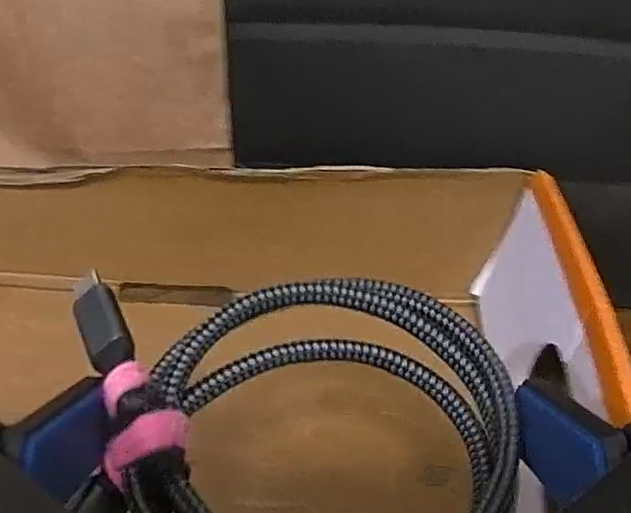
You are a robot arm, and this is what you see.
Give the pixel coordinates of any box. <586, 281>
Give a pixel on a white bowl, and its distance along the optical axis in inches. not in the image
How far off is the surface at <485, 183> from whoever took this picture, in inches? 10.7
